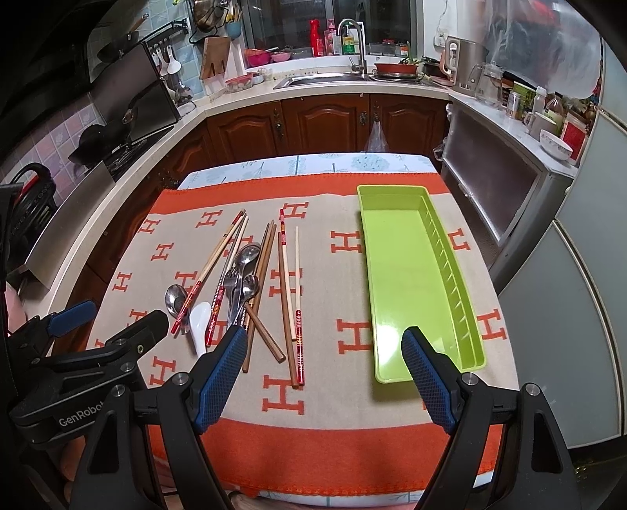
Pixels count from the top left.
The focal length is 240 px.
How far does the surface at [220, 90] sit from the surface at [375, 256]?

1329 millimetres

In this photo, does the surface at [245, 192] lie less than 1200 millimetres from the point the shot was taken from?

yep

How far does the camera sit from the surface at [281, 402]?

233 millimetres

